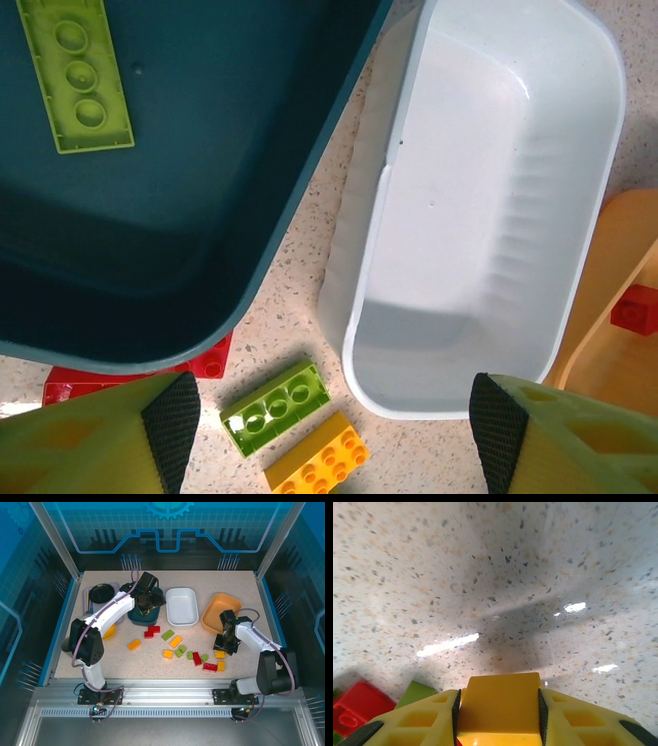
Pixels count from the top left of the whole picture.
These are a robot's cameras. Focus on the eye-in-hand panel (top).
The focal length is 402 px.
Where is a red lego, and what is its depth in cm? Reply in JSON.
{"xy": [636, 309], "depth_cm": 36.5}
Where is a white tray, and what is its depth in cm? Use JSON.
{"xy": [494, 206], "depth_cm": 30.3}
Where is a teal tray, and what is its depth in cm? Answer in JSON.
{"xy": [185, 206], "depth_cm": 21.3}
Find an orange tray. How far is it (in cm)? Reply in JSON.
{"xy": [617, 341], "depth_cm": 39.7}
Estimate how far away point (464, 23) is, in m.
0.258
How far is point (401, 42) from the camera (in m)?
0.200
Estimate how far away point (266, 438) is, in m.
0.247
